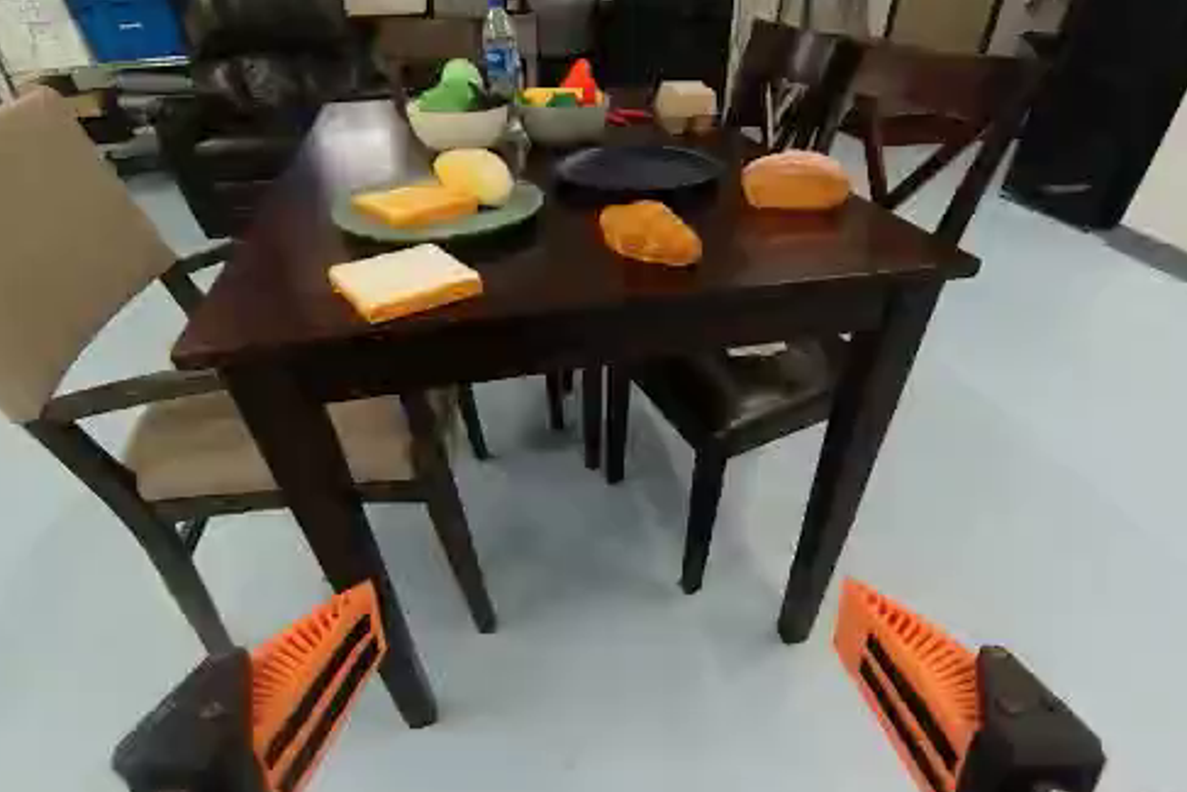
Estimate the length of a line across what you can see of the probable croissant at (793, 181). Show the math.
Real size ≈ 13.2 cm
Edge pixels: (742, 181), (849, 181)
Size in pixels = 849 − 742 = 107 px
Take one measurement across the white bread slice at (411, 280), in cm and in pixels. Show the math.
Real size ≈ 11.7 cm
Edge pixels: (343, 297), (467, 268)
Size in pixels = √((467 − 343)² + (297 − 268)²) = 127 px
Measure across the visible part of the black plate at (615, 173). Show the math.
Real size ≈ 24.7 cm
Edge pixels: (556, 173), (722, 173)
Size in pixels = 722 − 556 = 166 px
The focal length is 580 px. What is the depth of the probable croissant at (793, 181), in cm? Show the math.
Depth = focal length × real size ÷ size in pixels = 580 × 13.2 ÷ 107 = 71.6 cm
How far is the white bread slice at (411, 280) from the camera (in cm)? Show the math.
Depth = focal length × real size ÷ size in pixels = 580 × 11.7 ÷ 127 = 53.4 cm
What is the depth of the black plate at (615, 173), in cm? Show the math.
Depth = focal length × real size ÷ size in pixels = 580 × 24.7 ÷ 166 = 86.3 cm
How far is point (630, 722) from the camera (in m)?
1.01
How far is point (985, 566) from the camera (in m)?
1.28
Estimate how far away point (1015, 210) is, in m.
3.12
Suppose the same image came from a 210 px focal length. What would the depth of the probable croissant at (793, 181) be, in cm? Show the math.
Depth = focal length × real size ÷ size in pixels = 210 × 13.2 ÷ 107 = 25.9 cm
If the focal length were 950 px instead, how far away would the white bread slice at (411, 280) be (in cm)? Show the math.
Depth = focal length × real size ÷ size in pixels = 950 × 11.7 ÷ 127 = 87.5 cm
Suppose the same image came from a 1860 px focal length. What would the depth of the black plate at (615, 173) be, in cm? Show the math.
Depth = focal length × real size ÷ size in pixels = 1860 × 24.7 ÷ 166 = 276.8 cm
